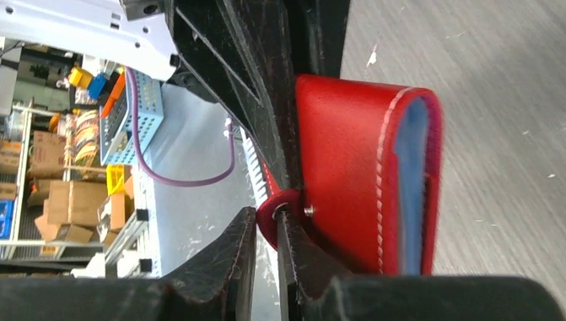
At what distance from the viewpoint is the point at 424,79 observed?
0.332 meters

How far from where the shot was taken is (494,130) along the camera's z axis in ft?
0.919

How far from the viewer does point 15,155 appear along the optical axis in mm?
3667

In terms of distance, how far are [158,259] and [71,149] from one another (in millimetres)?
3422

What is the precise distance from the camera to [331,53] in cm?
12.3

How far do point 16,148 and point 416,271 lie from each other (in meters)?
4.577

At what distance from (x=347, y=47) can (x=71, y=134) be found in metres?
3.972

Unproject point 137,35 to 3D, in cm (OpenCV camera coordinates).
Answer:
(-14.8, -12.7, 37.1)

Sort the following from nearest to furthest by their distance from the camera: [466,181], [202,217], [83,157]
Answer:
[466,181] → [202,217] → [83,157]

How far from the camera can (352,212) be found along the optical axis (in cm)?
10.8

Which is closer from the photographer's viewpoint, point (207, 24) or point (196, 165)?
point (207, 24)

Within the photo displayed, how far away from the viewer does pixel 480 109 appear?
291 millimetres

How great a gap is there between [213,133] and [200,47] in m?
0.480

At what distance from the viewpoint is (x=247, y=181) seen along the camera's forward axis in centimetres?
52.3

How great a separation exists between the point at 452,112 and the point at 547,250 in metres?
0.124

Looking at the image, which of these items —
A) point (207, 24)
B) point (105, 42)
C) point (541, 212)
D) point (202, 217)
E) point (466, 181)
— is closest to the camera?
point (207, 24)

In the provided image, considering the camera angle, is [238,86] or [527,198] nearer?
[238,86]

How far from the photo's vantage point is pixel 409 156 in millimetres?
87

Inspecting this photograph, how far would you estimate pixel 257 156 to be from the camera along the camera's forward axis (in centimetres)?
51.2

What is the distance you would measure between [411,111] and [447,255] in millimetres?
249

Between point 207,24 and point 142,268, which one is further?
point 142,268

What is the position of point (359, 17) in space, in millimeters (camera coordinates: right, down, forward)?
(84, -157, 406)

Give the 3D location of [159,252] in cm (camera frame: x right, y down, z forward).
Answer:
(-25.6, 19.0, 73.7)
